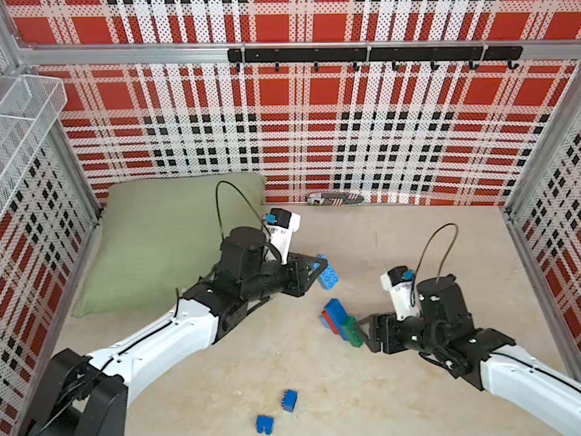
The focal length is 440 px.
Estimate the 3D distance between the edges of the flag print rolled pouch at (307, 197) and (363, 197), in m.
0.156
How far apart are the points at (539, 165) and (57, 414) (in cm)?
117.2
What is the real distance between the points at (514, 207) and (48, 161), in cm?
122.7
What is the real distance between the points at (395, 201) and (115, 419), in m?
1.008
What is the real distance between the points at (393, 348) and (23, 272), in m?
0.789
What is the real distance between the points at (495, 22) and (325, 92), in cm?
36.7
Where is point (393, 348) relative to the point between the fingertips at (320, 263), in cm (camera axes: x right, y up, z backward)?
12.2, -14.4, 6.4
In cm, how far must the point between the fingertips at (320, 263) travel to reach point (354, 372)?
26.7
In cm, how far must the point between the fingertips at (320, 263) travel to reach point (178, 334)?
34.8
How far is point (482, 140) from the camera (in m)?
1.124
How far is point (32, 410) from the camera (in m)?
0.465
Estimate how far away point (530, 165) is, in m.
1.154
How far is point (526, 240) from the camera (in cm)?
121.6
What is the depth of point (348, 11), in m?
0.871
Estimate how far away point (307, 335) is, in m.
0.991
